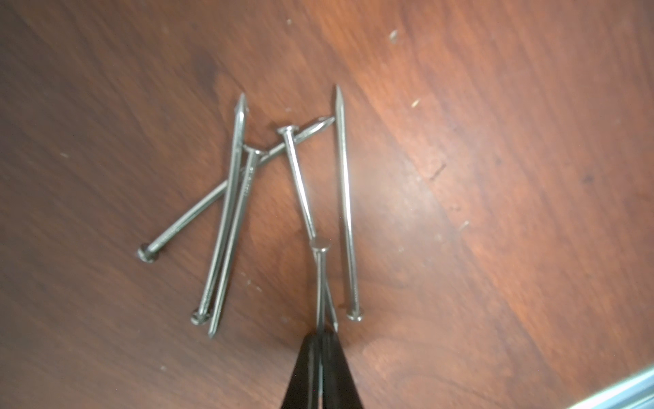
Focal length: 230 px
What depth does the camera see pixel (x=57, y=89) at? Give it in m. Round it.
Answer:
0.06 m
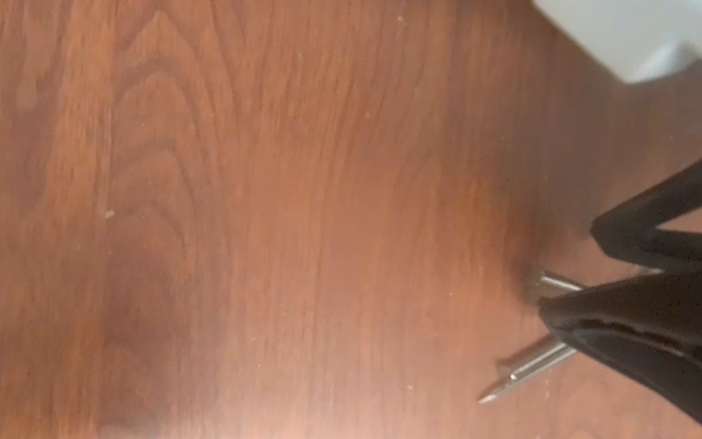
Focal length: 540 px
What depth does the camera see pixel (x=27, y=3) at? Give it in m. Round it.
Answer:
0.16 m
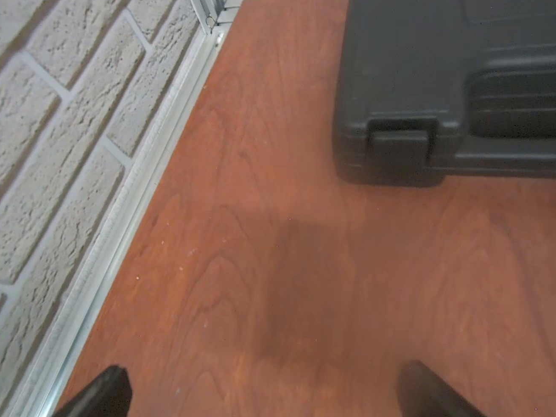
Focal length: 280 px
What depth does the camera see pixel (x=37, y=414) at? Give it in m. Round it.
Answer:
0.25 m
